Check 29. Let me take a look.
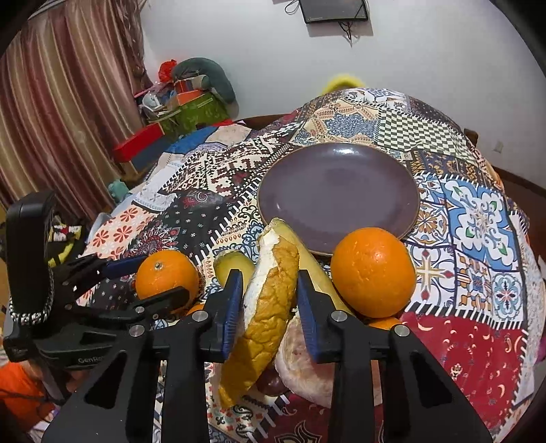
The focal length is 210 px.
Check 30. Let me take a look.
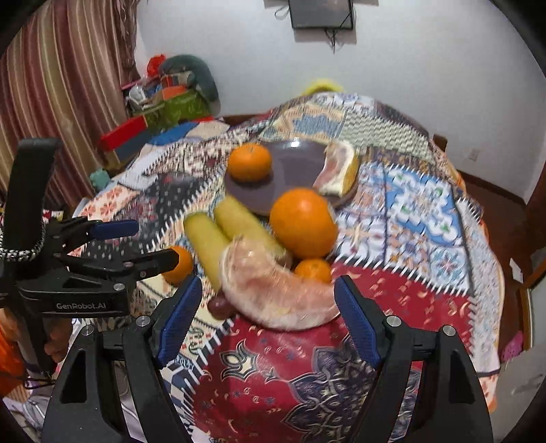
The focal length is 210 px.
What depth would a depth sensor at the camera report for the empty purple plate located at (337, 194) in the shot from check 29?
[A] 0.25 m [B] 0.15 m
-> [A]
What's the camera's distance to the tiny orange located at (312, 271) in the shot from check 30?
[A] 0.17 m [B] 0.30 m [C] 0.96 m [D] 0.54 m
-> [A]
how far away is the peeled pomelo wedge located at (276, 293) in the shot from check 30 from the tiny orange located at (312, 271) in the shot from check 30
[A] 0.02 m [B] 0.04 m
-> [B]
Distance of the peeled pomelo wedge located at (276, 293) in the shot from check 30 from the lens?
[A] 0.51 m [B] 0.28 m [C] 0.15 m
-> [C]
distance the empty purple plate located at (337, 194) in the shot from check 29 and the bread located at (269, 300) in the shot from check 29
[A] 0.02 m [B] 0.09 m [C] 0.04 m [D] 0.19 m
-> [D]
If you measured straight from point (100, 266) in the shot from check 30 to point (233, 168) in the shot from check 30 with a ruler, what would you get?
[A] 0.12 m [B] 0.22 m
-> [B]
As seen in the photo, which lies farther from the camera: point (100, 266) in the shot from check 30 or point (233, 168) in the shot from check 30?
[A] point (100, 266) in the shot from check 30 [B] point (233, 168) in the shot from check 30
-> [B]
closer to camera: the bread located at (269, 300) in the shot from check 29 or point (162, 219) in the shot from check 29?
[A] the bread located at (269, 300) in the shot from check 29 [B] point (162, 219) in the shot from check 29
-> [A]
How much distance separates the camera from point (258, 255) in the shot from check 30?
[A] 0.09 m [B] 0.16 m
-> [B]
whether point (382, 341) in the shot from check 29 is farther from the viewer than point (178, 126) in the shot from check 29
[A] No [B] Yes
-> [A]
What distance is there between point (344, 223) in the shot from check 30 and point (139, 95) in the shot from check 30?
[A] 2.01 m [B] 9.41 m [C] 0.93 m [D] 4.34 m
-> [A]
